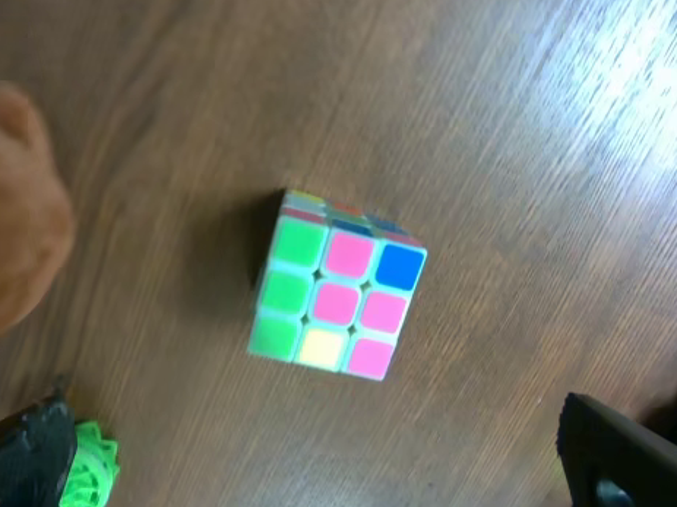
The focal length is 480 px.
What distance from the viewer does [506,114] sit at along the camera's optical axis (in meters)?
0.223

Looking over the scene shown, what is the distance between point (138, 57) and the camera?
0.199m

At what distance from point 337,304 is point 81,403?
0.161m

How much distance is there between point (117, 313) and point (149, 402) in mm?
53

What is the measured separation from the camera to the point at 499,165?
23.0cm

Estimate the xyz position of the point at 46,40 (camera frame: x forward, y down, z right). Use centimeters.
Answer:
(19.3, -9.2, -12.6)

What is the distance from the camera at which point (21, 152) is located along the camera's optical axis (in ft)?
0.564

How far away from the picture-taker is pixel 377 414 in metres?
0.262

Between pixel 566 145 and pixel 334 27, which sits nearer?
pixel 334 27

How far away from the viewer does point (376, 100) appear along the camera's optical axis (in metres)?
0.215

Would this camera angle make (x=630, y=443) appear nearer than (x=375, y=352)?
Yes

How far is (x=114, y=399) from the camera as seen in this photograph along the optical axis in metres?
0.243

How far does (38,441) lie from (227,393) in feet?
0.570

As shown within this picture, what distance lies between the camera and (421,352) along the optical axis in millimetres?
254

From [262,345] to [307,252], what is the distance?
0.041 metres

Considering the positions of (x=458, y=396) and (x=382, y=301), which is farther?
(x=458, y=396)

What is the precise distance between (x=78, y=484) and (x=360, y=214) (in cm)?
19.3

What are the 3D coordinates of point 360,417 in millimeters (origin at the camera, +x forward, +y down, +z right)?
(261, 89, 12)

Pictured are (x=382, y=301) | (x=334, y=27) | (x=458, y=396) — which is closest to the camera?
(x=382, y=301)

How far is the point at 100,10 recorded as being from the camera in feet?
0.629

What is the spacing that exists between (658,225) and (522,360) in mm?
95

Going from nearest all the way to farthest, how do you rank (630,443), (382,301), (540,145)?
(630,443), (382,301), (540,145)

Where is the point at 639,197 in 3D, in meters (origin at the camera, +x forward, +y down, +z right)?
(0.243, -0.027, 0.148)
